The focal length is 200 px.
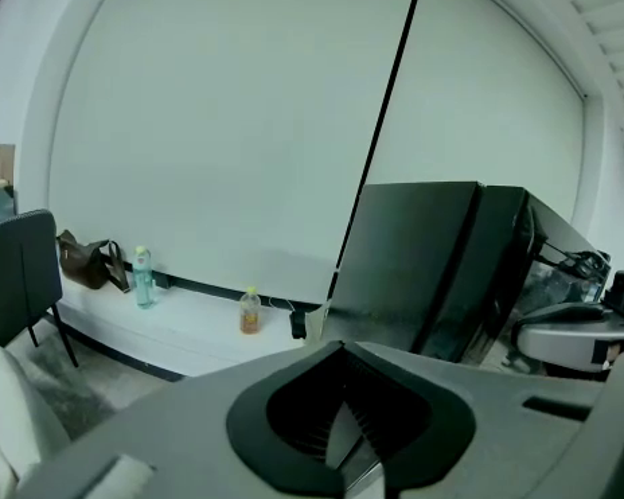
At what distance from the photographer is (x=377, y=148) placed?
2.486 ft

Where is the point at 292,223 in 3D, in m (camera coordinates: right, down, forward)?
(-0.079, -0.101, 0.808)

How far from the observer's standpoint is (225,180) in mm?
746

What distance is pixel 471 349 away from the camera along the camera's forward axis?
0.12m

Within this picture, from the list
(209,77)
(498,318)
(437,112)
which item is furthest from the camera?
(437,112)

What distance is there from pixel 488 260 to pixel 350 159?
0.72m

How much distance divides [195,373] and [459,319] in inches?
40.79

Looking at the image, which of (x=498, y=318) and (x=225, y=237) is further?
(x=225, y=237)

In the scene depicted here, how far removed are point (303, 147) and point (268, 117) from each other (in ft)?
0.57

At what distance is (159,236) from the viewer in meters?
0.80

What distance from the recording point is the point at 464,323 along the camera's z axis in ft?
0.40

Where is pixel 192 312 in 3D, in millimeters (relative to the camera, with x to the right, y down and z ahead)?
(-522, 273, 826)

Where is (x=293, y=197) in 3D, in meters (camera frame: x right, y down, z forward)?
(-0.073, -0.202, 0.776)

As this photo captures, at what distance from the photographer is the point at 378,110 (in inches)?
26.67

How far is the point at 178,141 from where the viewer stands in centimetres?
68.6

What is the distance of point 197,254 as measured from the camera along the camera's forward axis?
830mm

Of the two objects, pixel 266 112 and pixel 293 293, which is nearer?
pixel 266 112

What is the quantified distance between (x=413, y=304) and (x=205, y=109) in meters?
0.92

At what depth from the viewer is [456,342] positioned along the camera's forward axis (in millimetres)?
127

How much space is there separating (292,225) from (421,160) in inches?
24.67

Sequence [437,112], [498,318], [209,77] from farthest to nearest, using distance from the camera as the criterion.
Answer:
[437,112], [209,77], [498,318]

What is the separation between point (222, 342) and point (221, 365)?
0.13 meters

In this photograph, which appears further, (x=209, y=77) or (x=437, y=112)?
(x=437, y=112)
